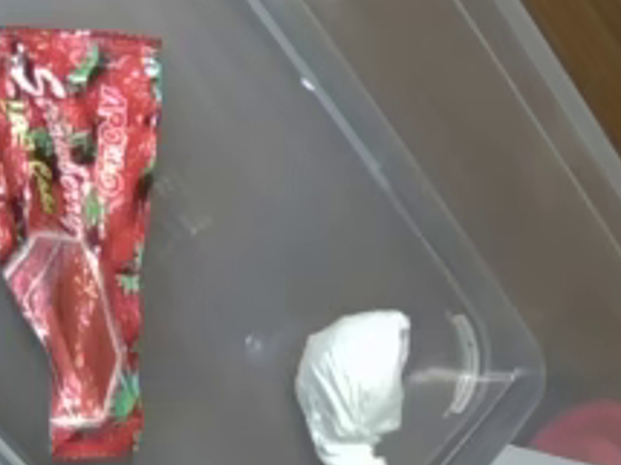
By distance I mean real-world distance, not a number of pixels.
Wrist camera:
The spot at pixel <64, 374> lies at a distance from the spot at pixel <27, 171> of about 64 millimetres.
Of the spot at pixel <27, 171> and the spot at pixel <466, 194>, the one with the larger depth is the spot at pixel <466, 194>.
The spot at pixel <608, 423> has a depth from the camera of 320 millimetres.
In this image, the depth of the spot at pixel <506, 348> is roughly 374 millimetres.
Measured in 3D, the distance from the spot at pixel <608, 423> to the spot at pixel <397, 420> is 74 millimetres.
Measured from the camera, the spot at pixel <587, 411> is 335 millimetres away.
